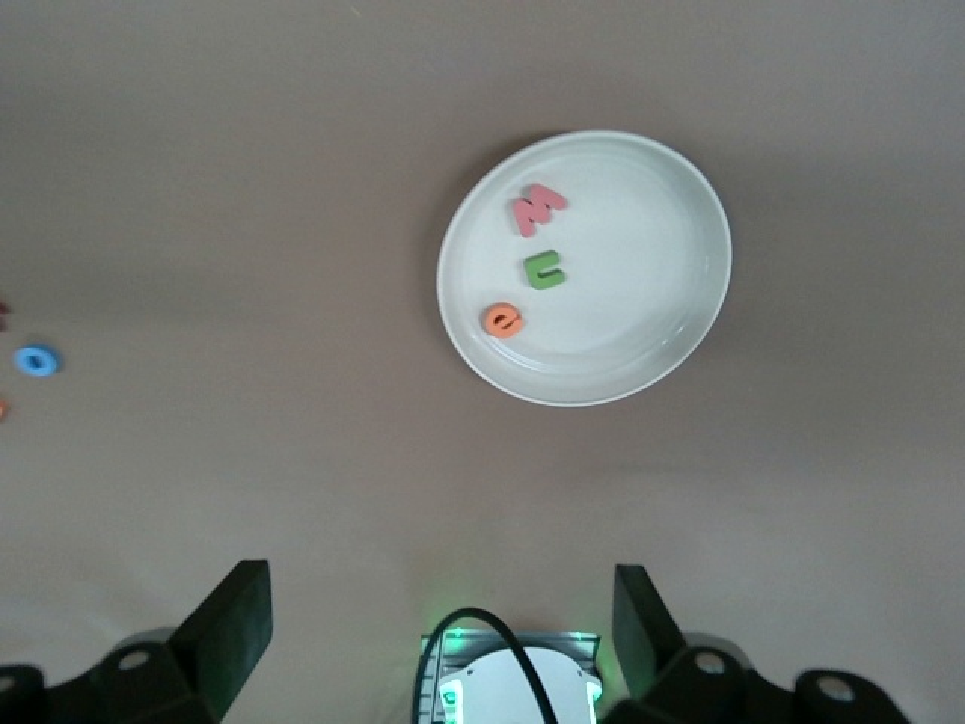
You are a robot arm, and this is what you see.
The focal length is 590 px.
Find the left/right offset of the beige plate at (662, 302) relative to the tips of the gripper. I need it in m.
right 0.141
The beige plate at (662, 302): how far in front of the fingers, along the direction the hand points in m? Digits only.
0.267
How far vertically does the beige plate at (662, 302) sit from the gripper's forward line, in the gripper's own frame in m?
up 0.074
